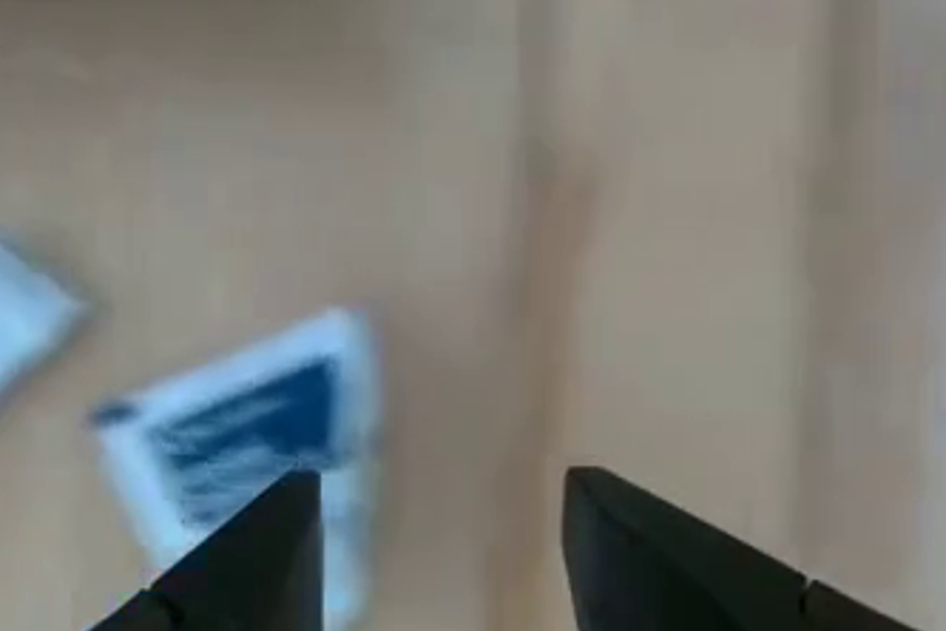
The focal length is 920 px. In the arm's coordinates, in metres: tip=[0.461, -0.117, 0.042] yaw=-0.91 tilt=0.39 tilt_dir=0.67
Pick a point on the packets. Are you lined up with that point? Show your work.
Packets: pixel (245, 433)
Spot straight below the gripper: (413, 463)
Offset right in the picture: about -0.028 m
Offset up in the picture: about 0.005 m
Picture right, in the arm's axes = (cos(yaw), sin(yaw)) = (cos(-0.91), sin(-0.91)) = (0.614, -0.790)
Picture up, in the arm's axes = (-sin(yaw), cos(yaw)) = (0.790, 0.614)
Move = offset right * picture right + offset up * picture up = -0.028 * (0.614, -0.790) + 0.005 * (0.790, 0.614) = (-0.013, 0.025) m
New position = tip + move = (0.461, -0.117) + (-0.013, 0.025) = (0.448, -0.092) m
Length of the move = sqrt((-0.013)^2 + 0.025^2) = 0.028 m
Lined up (within 0.02 m)? 0.028 >= 0.02, so no
